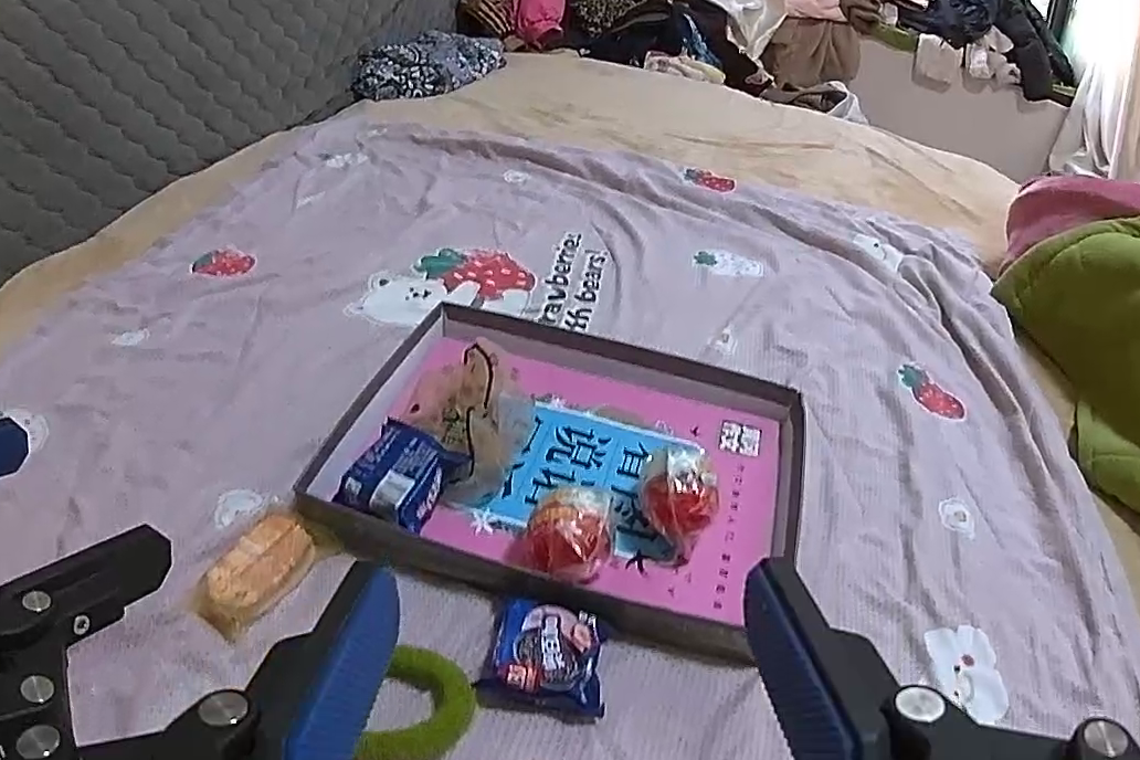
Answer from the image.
- Toward which side of the frame must the blue cookie packet be moved to get to the orange biscuit pack? Select left or right.
[1] left [2] right
- 1
- Does the blue cookie packet measure wider than 0.11 meters?
[1] No [2] Yes
- 1
